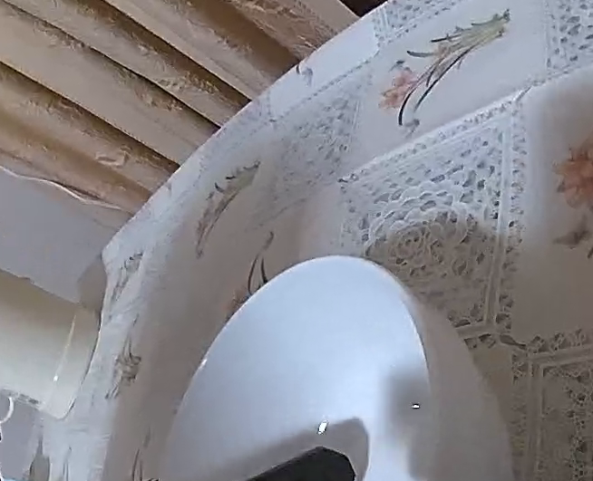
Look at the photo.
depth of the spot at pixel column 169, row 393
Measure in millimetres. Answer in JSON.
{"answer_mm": 334}
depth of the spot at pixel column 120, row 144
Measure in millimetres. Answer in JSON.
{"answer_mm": 933}
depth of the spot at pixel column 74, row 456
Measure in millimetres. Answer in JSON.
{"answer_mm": 466}
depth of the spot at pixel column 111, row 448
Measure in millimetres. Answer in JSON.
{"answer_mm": 387}
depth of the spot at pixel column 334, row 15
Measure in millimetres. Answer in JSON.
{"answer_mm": 680}
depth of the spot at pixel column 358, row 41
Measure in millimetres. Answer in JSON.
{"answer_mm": 349}
